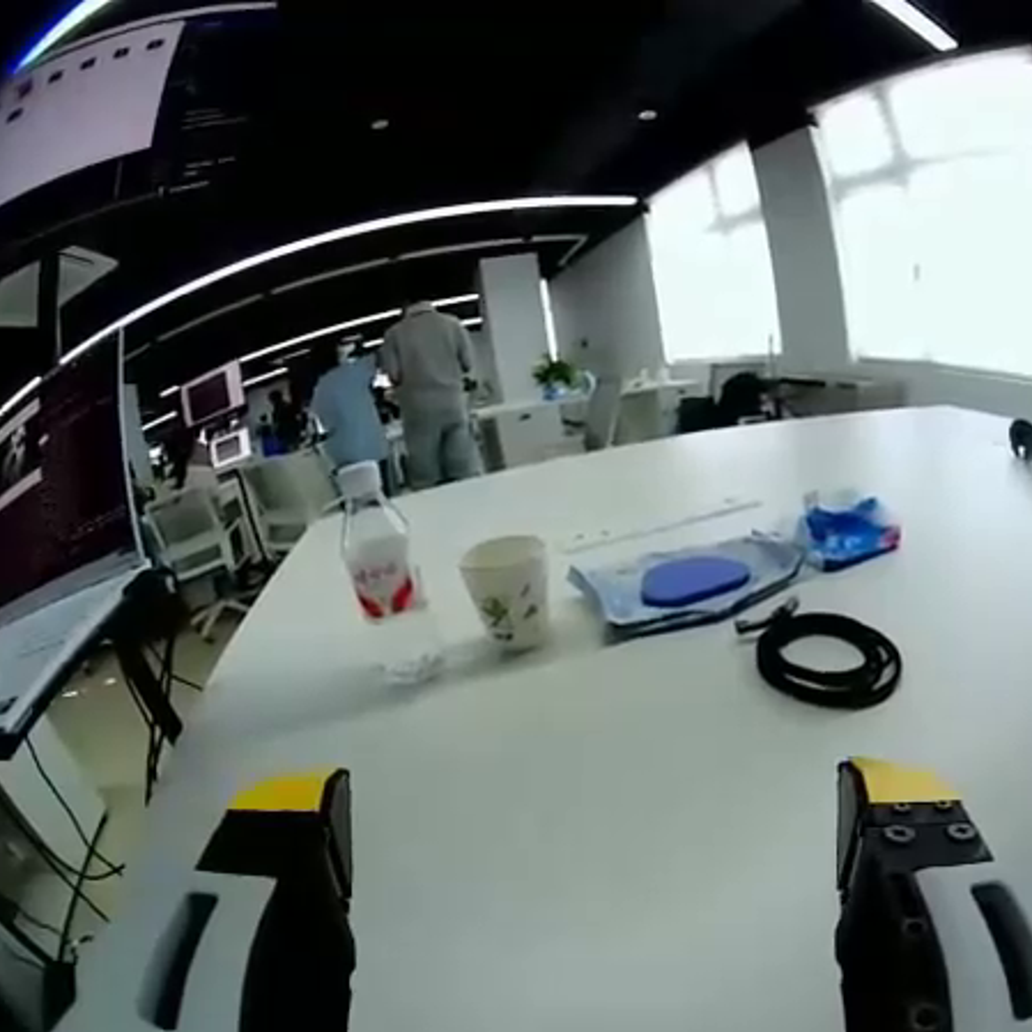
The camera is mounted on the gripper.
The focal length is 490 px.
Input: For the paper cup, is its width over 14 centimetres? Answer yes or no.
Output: No.
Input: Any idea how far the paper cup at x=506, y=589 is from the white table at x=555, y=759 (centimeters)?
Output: 14.1
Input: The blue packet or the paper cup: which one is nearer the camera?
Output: paper cup
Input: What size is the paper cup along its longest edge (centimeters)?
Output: 9.7
